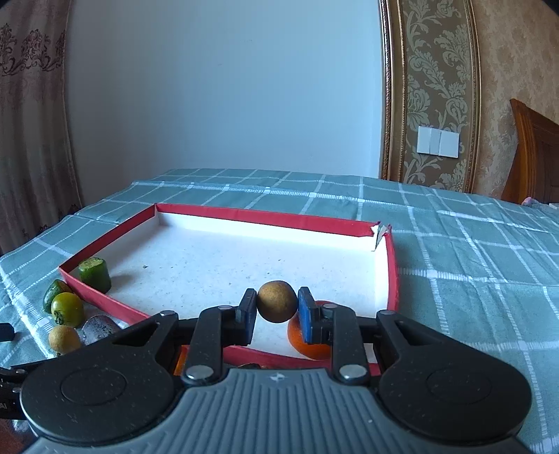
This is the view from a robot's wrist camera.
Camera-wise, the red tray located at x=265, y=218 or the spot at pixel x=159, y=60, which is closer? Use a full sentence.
Of the red tray located at x=265, y=218 and the spot at pixel x=159, y=60, the camera is closer to the red tray located at x=265, y=218.
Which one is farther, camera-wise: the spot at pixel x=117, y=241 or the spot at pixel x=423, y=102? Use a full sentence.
Out of the spot at pixel x=117, y=241 and the spot at pixel x=423, y=102, the one further from the camera is the spot at pixel x=423, y=102.
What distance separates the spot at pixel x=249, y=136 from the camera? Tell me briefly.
The spot at pixel x=249, y=136 sits 819 millimetres from the camera.
